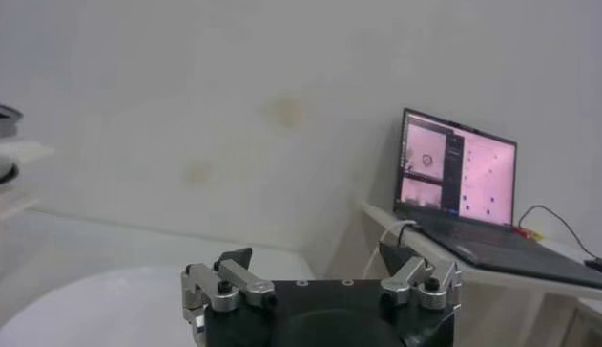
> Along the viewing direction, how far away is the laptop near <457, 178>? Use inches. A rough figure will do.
31 inches
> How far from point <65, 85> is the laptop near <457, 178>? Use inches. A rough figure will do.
35 inches
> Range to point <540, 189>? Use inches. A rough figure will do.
38 inches
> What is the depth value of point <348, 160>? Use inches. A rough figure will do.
31 inches
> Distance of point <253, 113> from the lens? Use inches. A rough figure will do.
27 inches
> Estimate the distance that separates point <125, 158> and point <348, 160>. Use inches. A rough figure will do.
20 inches
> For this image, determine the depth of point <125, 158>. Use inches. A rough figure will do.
26 inches
